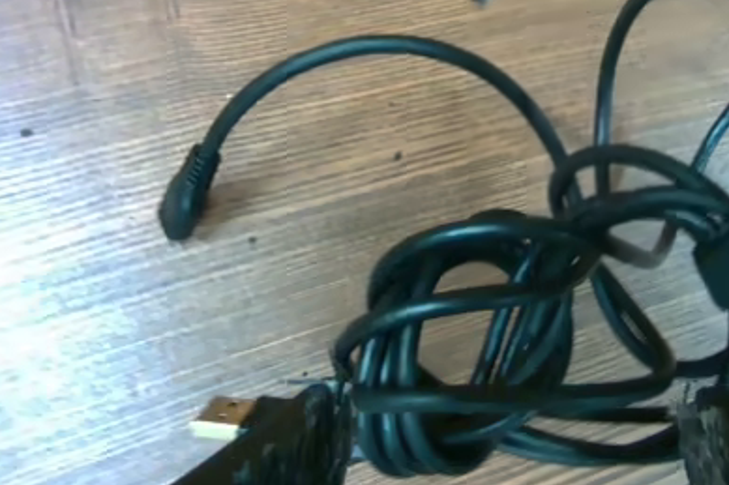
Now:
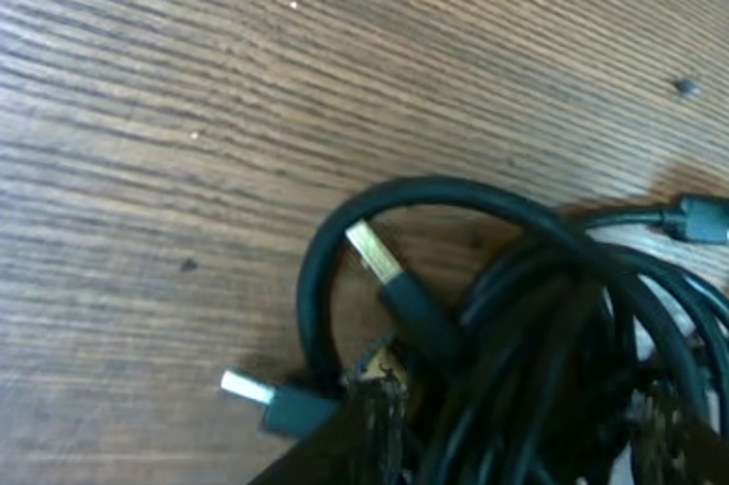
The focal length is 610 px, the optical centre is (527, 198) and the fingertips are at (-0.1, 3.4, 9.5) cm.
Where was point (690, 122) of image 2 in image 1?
[502, 14]
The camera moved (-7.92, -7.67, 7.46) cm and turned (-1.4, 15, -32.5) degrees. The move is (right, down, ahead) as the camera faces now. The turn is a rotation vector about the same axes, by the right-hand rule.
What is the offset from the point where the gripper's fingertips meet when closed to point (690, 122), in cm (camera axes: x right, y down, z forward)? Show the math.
Match in image 1: (502, 14)
Lens distortion: small
Corrected for the turn = (502, 14) rotated by (1.4, -15, 32.5) degrees = (458, -35)
Parallax in x = 458 − 690 = -232 px
Pixels from centre = 458 − 527 = -69 px
Depth = (focal length × move right − pixels from centre × move ahead) / parallax = (610 × (-7.92) − (-69) × 7.46) / (-232) = (-4831.2 − (-514.74)) / (-232) = -4316.46 / (-232) = 18.6 cm
Right of the camera = (x − centre x) × depth / focal length = (690 − 527) × 18.6 / 610 = 5.0 cm
Down from the camera = (y − centre y) × depth / focal length = (122 − 198) × 18.6 / 610 = -2.3 cm
Offset = (right, down, depth) − fingertips = (5.0, -2.3, 18.6) − (-0.1, 3.4, 9.5) = (5.1, -5.7, 9.1) cm
Between the fingers? no
